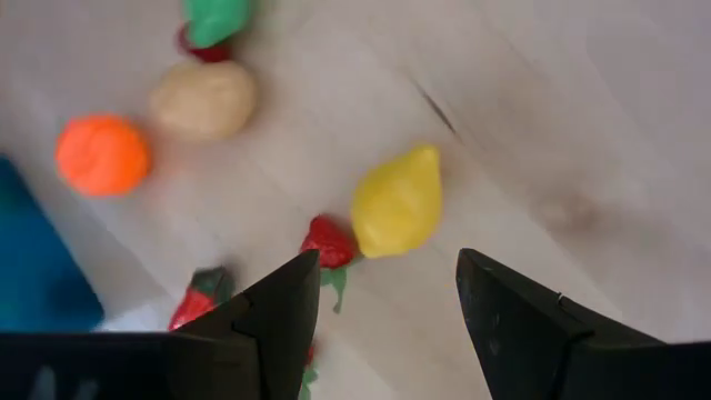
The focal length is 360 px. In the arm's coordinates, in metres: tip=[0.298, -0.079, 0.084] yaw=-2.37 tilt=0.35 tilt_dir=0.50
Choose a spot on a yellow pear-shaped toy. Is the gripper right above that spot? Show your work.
Yellow pear-shaped toy: pixel (396, 209)
Where the gripper would land: (423, 216)
Gap right in the image: about -0.013 m
Gap up in the image: about 0.003 m
Image right, in the arm's axes = (cos(yaw), sin(yaw)) = (cos(-2.37), sin(-2.37)) = (-0.717, -0.697)
Image up, in the arm's axes = (-sin(yaw), cos(yaw)) = (0.697, -0.717)
Move = gap right * image right + gap up * image up = -0.013 * (-0.717, -0.697) + 0.003 * (0.697, -0.717) = (0.011, 0.007) m
New position = tip + move = (0.298, -0.079) + (0.011, 0.007) = (0.309, -0.072) m
Distance to move = sqrt(0.011^2 + 0.007^2) = 0.013 m
Lined up (within 0.02 m)? 0.013 < 0.02, so yes
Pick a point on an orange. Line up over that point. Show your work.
Orange: pixel (102, 156)
Where the gripper would land: (423, 216)
Gap right in the image: about -0.191 m
Gap up in the image: about 0.021 m
Image right, in the arm's axes = (cos(yaw), sin(yaw)) = (cos(-2.37), sin(-2.37)) = (-0.717, -0.697)
Image up, in the arm's axes = (-sin(yaw), cos(yaw)) = (0.697, -0.717)
Move = gap right * image right + gap up * image up = -0.191 * (-0.717, -0.697) + 0.021 * (0.697, -0.717) = (0.152, 0.118) m
New position = tip + move = (0.298, -0.079) + (0.152, 0.118) = (0.450, 0.039) m
Distance to move = sqrt(0.152^2 + 0.118^2) = 0.192 m
Lined up to begin with (within 0.02 m)? 0.192 >= 0.02, so no
